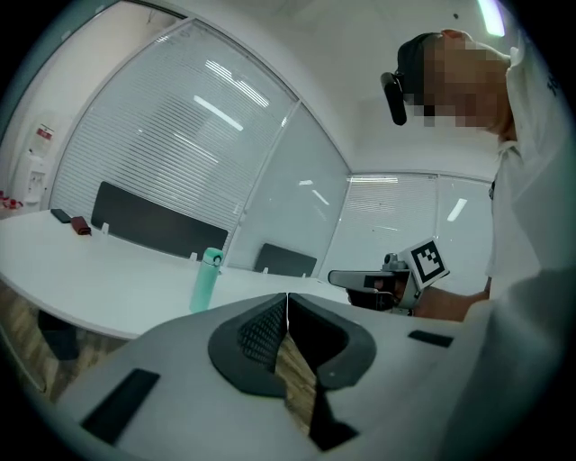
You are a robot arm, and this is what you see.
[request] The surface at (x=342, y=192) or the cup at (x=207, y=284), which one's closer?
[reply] The cup at (x=207, y=284)
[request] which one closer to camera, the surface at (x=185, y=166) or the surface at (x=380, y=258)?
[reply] The surface at (x=185, y=166)
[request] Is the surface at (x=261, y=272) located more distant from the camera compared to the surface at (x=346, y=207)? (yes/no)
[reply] No
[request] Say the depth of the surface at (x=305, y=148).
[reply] 47.6 inches
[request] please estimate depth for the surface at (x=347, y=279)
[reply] 7.3 inches
